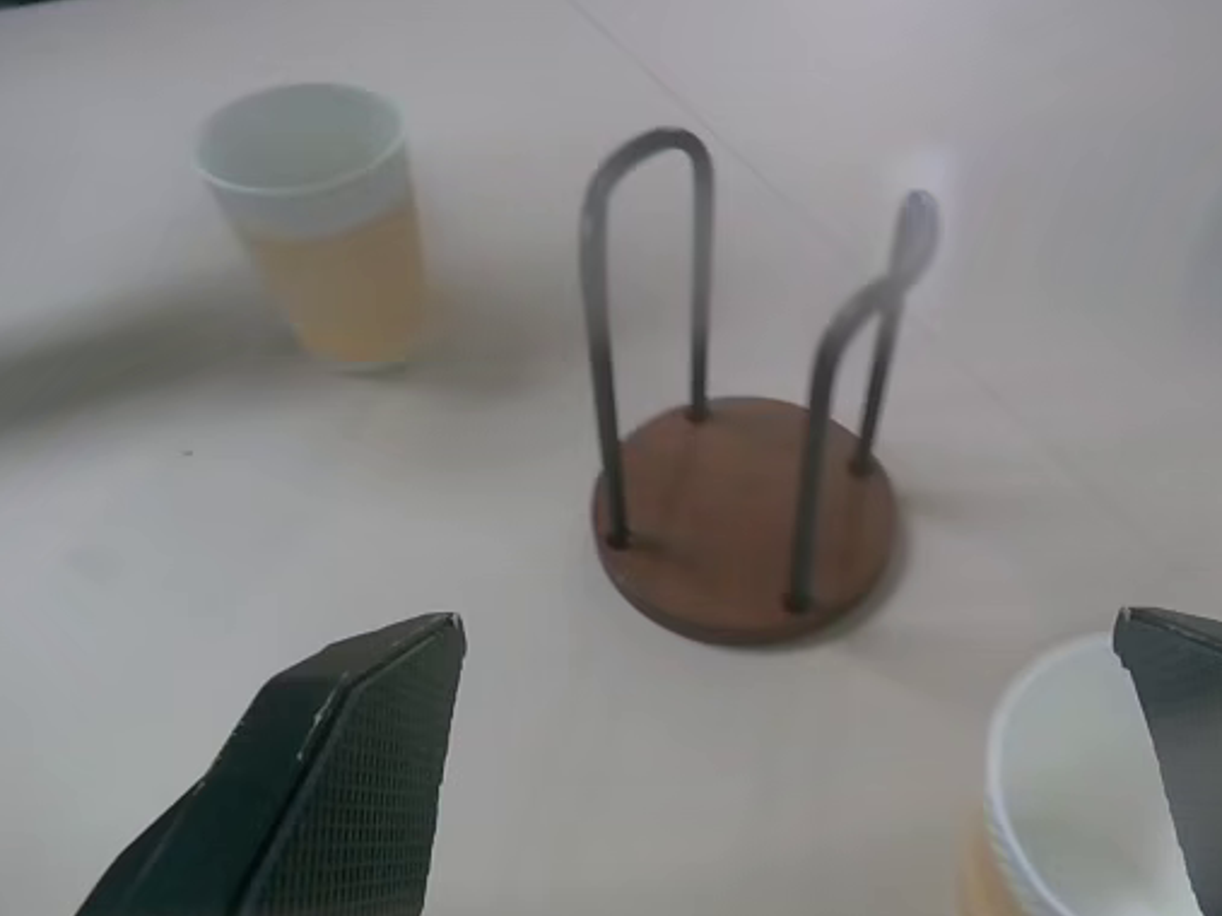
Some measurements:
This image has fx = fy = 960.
**Question:** Someone sees this photo reflected in a mirror. Which half, right or left, should they look at to find the cup @ column 353, row 271?
(A) left (B) right
**Answer:** B

**Question:** Would the cup @ column 353, row 271 appear on the right or left if this photo were shown mirrored?
(A) right (B) left
**Answer:** A

